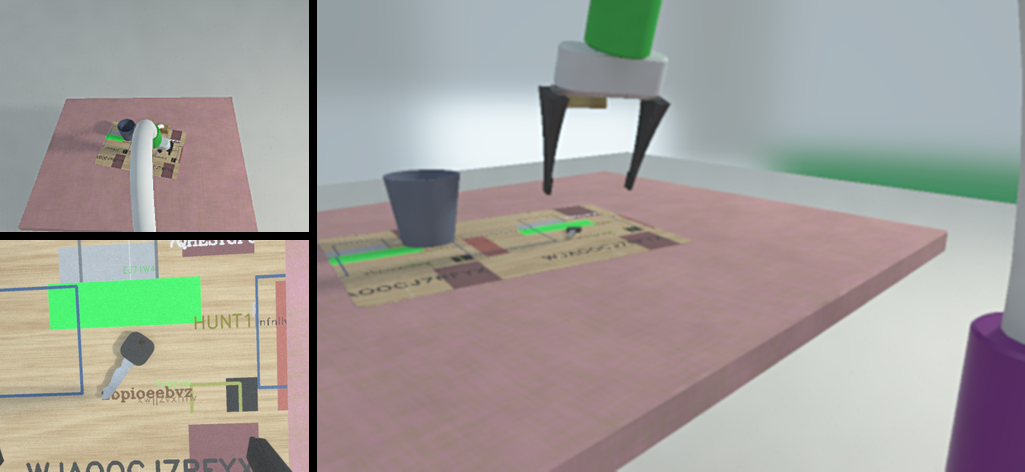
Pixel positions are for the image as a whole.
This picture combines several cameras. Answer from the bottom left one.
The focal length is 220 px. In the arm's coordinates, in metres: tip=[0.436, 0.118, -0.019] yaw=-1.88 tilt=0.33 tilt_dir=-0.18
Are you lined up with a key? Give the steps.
Key: pixel (130, 358)
Where the gripper would land: (140, 409)
Offset right in the image ≈ -0.004 m
Offset up in the image ≈ 0.033 m
Image right, in the arm's axes = (cos(yaw), sin(yaw)) = (cos(-1.88), sin(-1.88)) = (-0.304, -0.953)
Image up, in the arm's axes = (-sin(yaw), cos(yaw)) = (0.953, -0.304)
Move = offset right * image right + offset up * image up = -0.004 * (-0.304, -0.953) + 0.033 * (0.953, -0.304) = (0.033, -0.006) m
New position = tip + move = (0.436, 0.118) + (0.033, -0.006) = (0.469, 0.112) m
Length of the move = sqrt(0.033^2 + (-0.006)^2) = 0.034 m
Lined up (within 0.02 m)? 0.034 >= 0.02, so no
